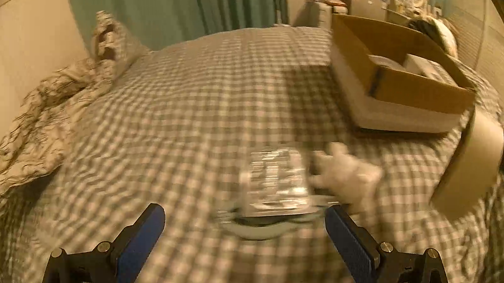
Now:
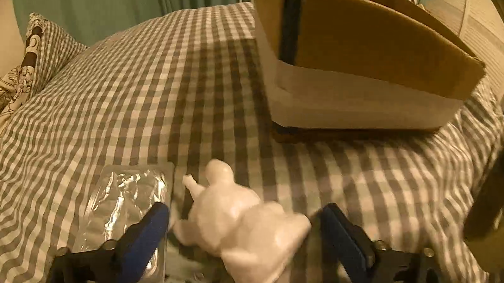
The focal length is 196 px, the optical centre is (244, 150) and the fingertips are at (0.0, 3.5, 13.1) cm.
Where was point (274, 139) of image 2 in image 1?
[354, 135]
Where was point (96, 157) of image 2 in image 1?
[232, 141]
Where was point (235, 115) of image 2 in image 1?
[331, 120]
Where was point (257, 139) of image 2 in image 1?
[345, 135]
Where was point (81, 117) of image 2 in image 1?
[199, 110]
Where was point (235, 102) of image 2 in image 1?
[328, 112]
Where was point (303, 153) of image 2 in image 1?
[369, 143]
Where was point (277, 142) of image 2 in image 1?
[356, 137]
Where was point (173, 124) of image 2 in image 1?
[290, 122]
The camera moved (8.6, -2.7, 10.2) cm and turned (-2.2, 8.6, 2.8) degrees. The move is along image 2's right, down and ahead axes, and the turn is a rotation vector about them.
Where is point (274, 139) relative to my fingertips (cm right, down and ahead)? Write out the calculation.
Same point in image 1: (354, 135)
Lens distortion: too large to triangulate
Depth: about 14.6 cm
Right of the camera = (x - centre x) * depth / focal length = (274 - 244) * 14.6 / 196 = 2.2 cm
Down from the camera = (y - centre y) * depth / focal length = (139 - 150) * 14.6 / 196 = -0.8 cm
Offset = (right, down, depth) - fingertips = (2.2, -0.8, 14.6) - (0.0, 3.5, 13.1) = (2.2, -4.3, 1.5) cm
Between the fingers? no
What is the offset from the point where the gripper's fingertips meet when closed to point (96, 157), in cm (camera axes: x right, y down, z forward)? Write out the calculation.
Same point in image 1: (232, 141)
Lens distortion: too large to triangulate
Depth: about 14.7 cm
Right of the camera: about -14.1 cm
Down from the camera: about 0.7 cm
Offset = (right, down, depth) - fingertips = (-14.1, 0.7, 14.7) - (0.0, 3.5, 13.1) = (-14.1, -2.8, 1.6) cm
Between the fingers? no
